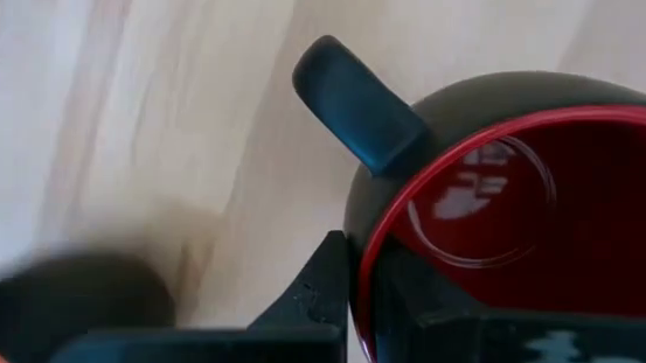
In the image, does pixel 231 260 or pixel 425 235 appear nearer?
pixel 425 235

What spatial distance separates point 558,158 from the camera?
127 mm

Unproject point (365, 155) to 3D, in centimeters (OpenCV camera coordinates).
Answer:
(0.9, -0.6, 8.6)

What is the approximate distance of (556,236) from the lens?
5.29 inches

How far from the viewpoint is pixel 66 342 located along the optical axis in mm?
154

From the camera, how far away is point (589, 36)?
194 millimetres

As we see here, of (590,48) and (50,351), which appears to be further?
(590,48)

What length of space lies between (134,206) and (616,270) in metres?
0.241

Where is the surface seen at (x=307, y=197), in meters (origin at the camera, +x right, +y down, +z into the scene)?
(-0.009, 0.010, 0.223)

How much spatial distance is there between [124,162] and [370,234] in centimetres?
20.6

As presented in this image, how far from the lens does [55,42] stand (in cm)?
23.3

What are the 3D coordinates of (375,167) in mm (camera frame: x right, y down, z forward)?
(12, -3, 86)

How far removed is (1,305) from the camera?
0.160 metres

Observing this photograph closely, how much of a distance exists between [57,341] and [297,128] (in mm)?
150

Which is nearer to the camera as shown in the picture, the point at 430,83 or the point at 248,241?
the point at 430,83

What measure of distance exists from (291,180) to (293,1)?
9.8 centimetres

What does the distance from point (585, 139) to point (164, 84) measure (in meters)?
0.210

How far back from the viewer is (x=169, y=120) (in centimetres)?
22.9

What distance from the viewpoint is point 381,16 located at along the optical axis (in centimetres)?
20.6

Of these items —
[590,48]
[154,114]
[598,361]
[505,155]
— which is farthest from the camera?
[154,114]

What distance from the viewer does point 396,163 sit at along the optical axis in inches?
3.36

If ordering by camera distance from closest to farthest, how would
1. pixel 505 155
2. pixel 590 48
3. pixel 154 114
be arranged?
1. pixel 505 155
2. pixel 590 48
3. pixel 154 114

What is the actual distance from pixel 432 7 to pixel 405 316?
18.4 centimetres
